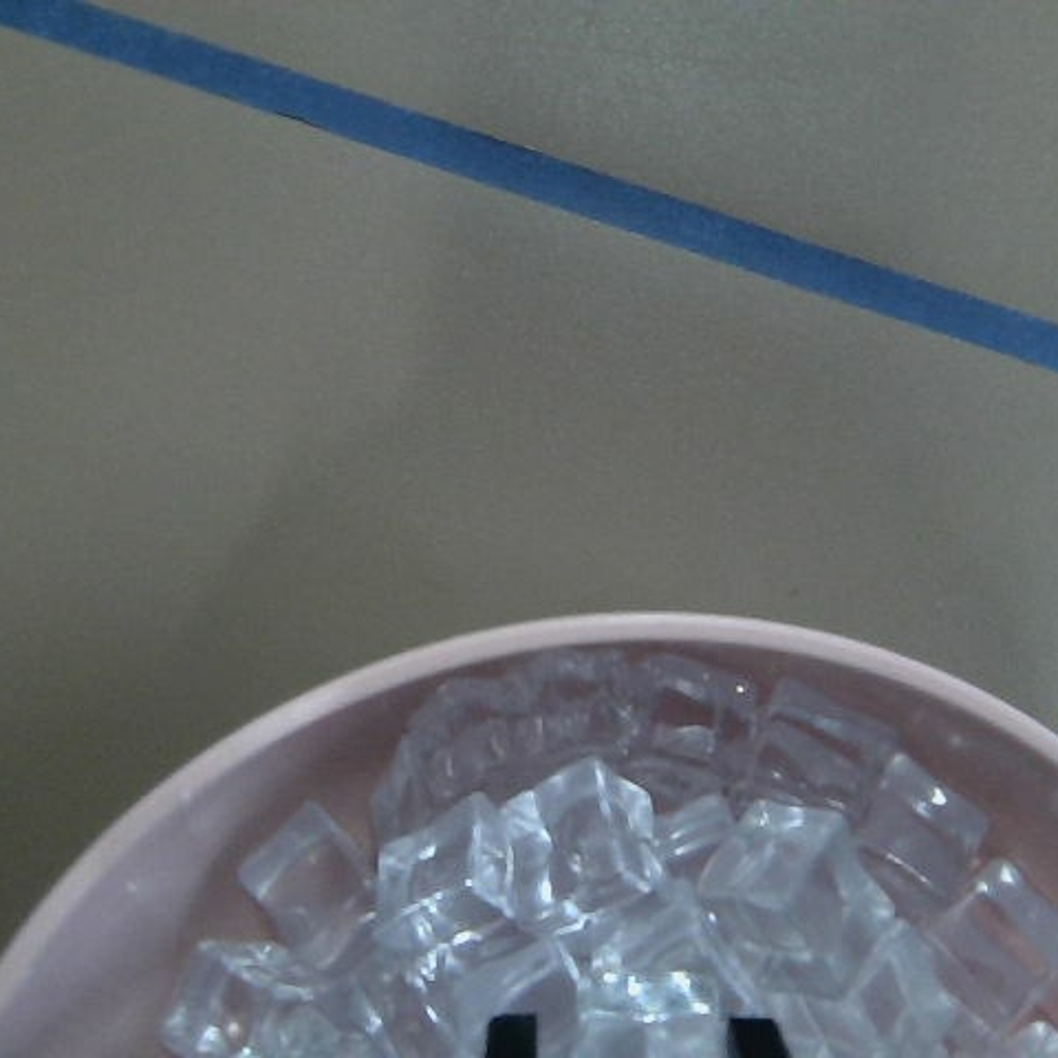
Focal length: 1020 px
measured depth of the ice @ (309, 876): 19.6 cm
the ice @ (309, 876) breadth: 2.5 cm
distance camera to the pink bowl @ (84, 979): 15.8 cm
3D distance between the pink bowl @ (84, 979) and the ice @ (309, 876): 4.7 cm
